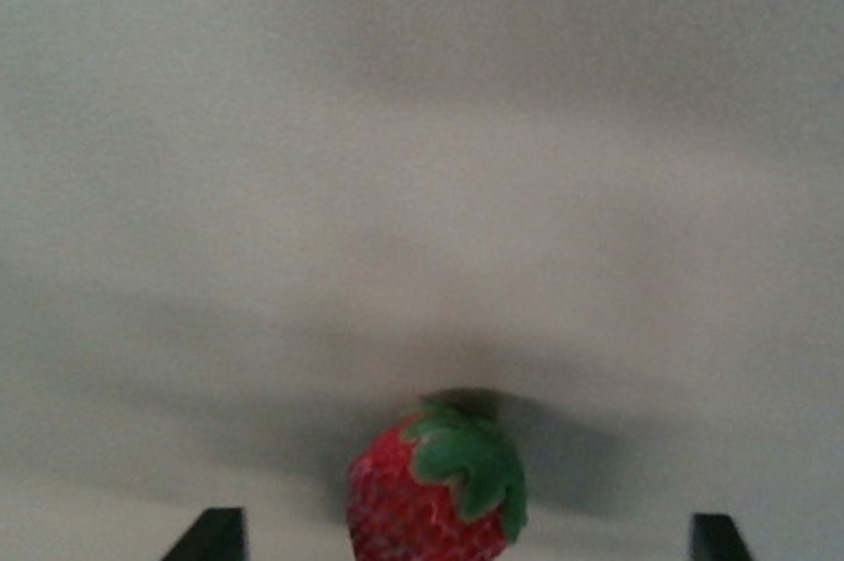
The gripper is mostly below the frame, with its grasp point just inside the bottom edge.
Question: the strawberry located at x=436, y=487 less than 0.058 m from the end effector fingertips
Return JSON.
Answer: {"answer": true}

